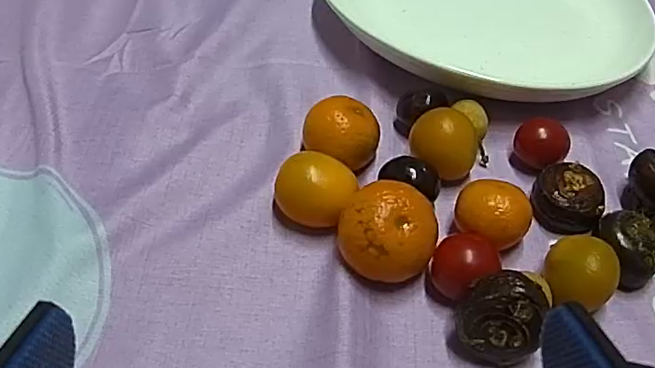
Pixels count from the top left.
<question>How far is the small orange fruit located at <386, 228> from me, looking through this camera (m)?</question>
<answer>Around 0.239 m.</answer>
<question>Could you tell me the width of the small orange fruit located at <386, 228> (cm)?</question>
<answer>Around 4.4 cm.</answer>
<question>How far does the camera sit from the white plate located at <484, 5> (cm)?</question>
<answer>Around 41.6 cm.</answer>
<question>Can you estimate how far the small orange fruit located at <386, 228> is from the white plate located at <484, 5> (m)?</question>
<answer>Around 0.248 m.</answer>
